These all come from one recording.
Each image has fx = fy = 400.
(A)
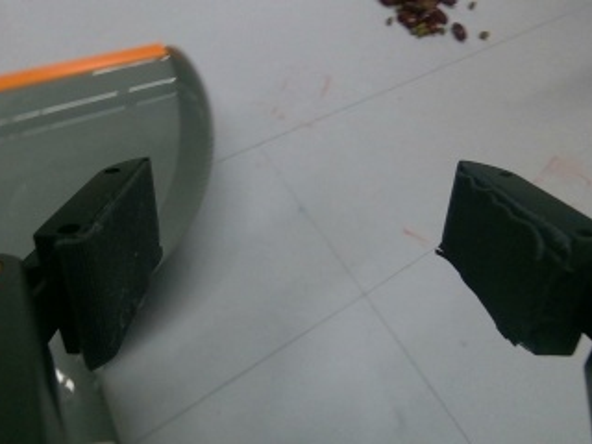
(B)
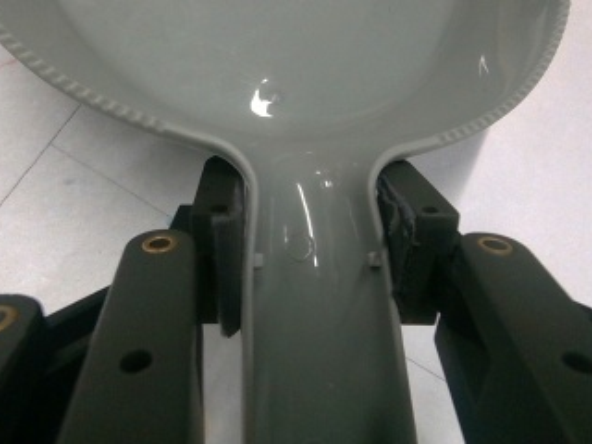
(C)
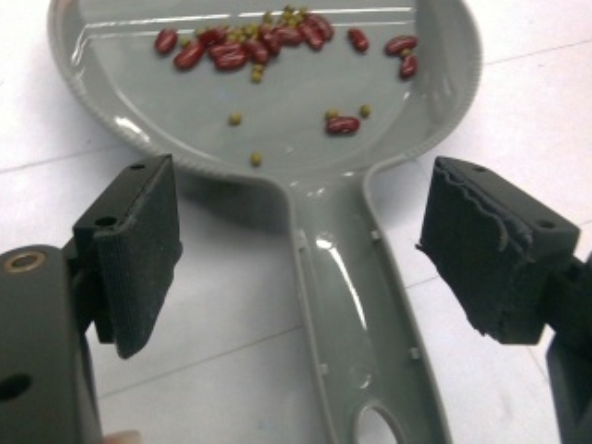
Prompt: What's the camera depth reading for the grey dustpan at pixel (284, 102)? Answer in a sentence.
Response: Its depth is about 18.4 cm.

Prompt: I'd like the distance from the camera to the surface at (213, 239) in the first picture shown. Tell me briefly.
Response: About 18.1 cm from the camera.

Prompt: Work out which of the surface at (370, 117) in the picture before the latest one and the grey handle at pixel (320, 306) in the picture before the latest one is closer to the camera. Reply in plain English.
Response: Looks like the grey handle at pixel (320, 306) in the picture before the latest one.

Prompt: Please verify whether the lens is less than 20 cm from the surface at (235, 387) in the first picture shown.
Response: yes

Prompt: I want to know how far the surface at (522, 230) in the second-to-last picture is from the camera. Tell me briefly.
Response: Estimated at 14.4 cm.

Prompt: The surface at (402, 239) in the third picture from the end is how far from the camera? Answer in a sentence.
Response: It's about 19.7 cm away.

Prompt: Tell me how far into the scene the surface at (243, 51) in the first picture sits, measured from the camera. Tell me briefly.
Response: 24.0 cm or so.

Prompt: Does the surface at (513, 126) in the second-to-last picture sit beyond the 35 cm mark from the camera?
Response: no

